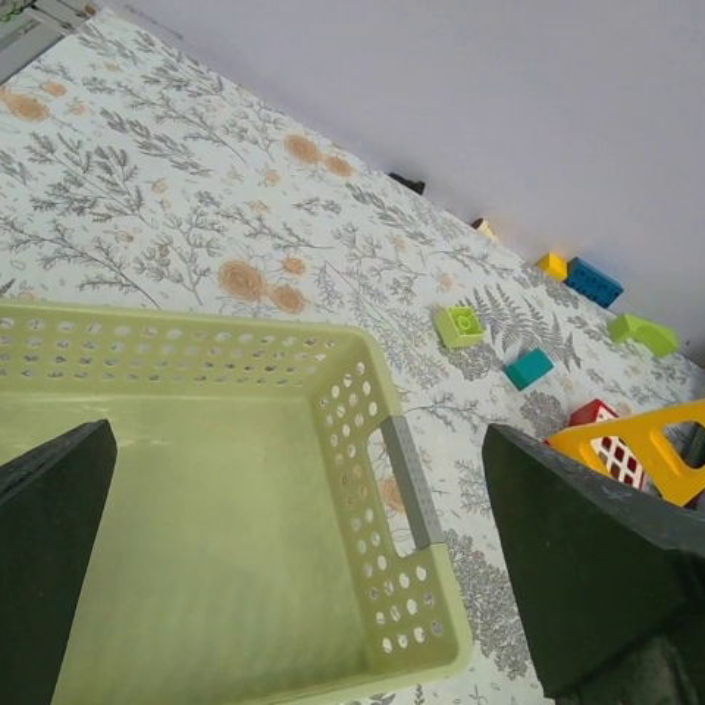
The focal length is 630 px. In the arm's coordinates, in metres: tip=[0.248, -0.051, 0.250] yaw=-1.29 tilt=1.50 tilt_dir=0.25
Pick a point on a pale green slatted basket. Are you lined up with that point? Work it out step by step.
Pale green slatted basket: pixel (257, 601)
Where the gripper would land if it went straight down: (108, 641)
Error right in the picture ≈ 0.082 m
Error up in the picture ≈ 0.028 m
Picture right, in the arm's axes = (cos(yaw), sin(yaw)) = (cos(-1.29), sin(-1.29)) = (0.277, -0.961)
Picture up, in the arm's axes = (-sin(yaw), cos(yaw)) = (0.961, 0.277)
Move = error right × picture right + error up × picture up = 0.082 × (0.277, -0.961) + 0.028 × (0.961, 0.277) = (0.050, -0.071) m
New position = tip + move = (0.248, -0.051) + (0.050, -0.071) = (0.298, -0.122) m
Length of the move = √(0.050² + (-0.071)²) = 0.087 m
Lined up (within 0.02 m)? 0.087 ≥ 0.02, so no
